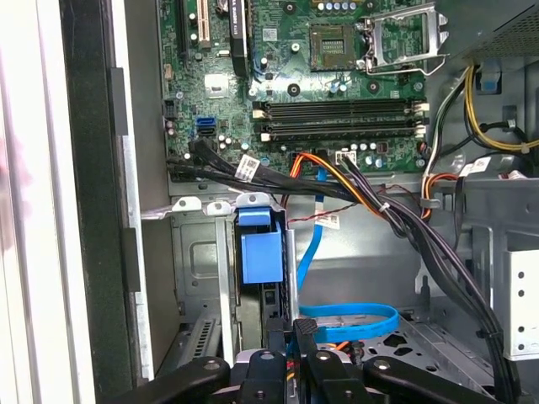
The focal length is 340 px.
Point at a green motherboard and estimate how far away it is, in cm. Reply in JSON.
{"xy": [266, 113], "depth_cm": 29.8}
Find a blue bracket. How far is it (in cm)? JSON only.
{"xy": [261, 247], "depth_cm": 17.6}
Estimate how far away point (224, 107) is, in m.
0.308
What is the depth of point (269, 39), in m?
0.307
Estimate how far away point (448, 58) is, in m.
0.289
